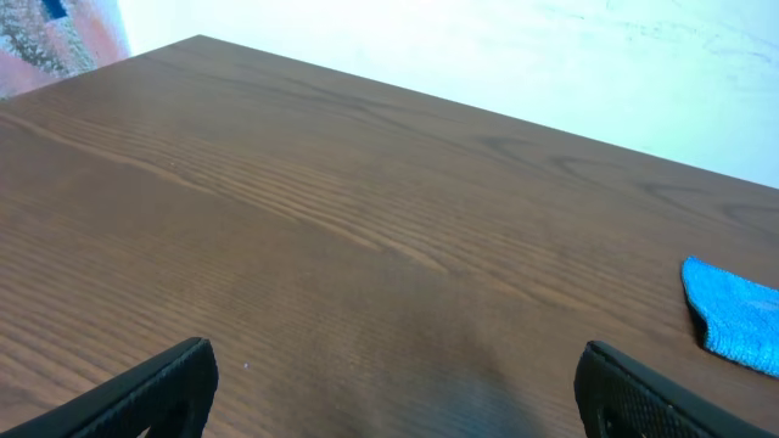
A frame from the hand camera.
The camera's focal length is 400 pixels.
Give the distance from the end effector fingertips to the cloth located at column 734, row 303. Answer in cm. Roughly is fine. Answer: Roughly 38 cm
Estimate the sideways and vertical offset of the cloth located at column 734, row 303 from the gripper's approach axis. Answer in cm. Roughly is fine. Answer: 29 cm to the right; 14 cm down
